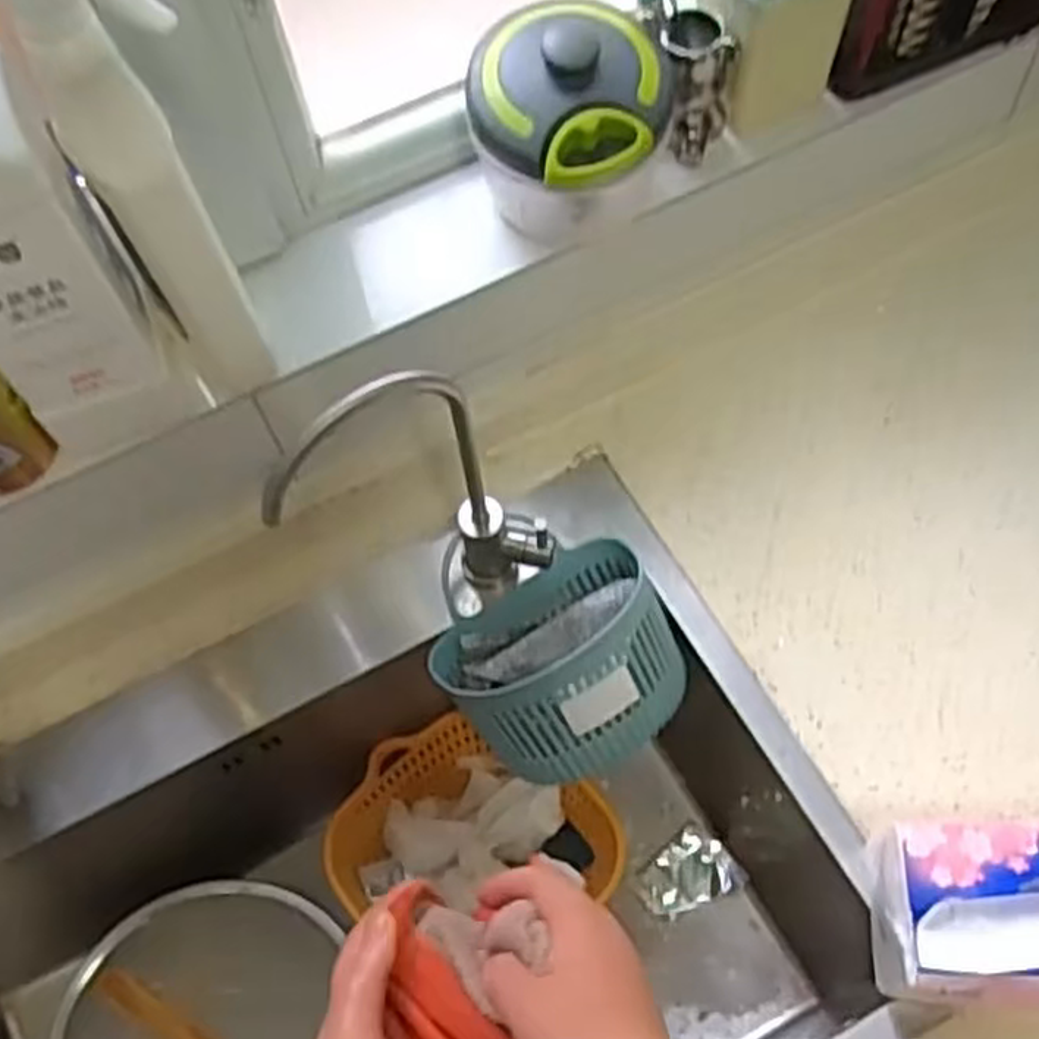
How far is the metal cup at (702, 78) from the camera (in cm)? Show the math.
Edge pixels: (688, 7), (698, 165)
Physical size ≈ 9.9 cm
Apparent size = √((698 − 688)² + (165 − 7)²) = 158 px
Focal length ≈ 1020 px
Depth = focal length × physical size / apparent size = 1020 × 9.9 / 158 = 63.9 cm
